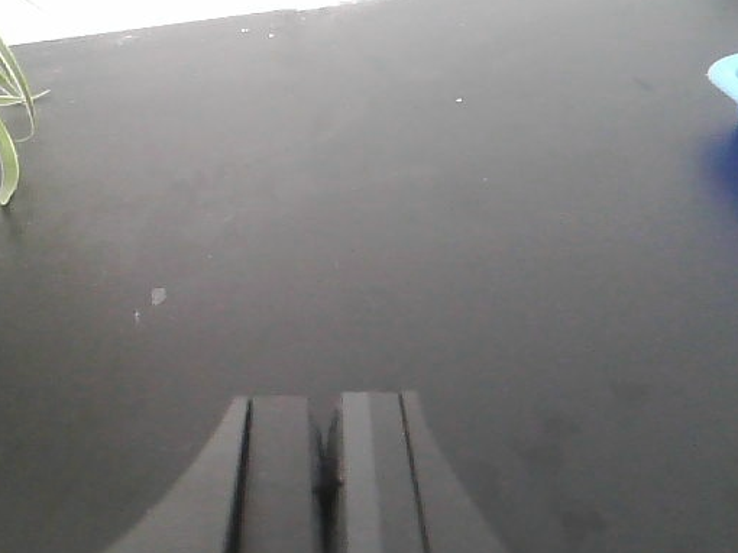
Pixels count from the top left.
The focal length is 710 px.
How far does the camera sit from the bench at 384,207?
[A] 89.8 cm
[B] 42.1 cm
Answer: B
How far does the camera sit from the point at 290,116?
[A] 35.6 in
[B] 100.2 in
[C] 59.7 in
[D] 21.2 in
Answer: D
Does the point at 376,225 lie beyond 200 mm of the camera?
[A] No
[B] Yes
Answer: B
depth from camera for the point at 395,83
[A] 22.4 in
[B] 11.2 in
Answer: A
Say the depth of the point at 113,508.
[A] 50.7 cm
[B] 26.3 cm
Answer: B
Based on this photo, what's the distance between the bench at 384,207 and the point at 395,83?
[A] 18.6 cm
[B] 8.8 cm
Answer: A
